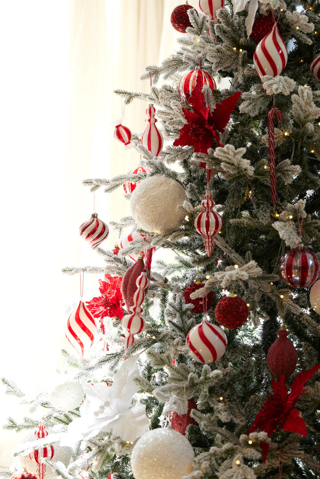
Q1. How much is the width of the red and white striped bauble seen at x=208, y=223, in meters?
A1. Roughly 0.054 m.

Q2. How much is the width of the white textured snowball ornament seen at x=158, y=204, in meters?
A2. Roughly 0.115 m.

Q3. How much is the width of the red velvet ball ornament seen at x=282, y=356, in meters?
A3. Roughly 0.059 m.

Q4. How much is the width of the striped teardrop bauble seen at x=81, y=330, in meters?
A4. Roughly 0.070 m.

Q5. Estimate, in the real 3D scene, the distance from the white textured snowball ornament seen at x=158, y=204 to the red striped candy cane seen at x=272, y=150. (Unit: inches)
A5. Roughly 9.9 in.

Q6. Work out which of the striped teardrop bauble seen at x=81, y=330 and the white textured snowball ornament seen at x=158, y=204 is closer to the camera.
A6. The white textured snowball ornament.

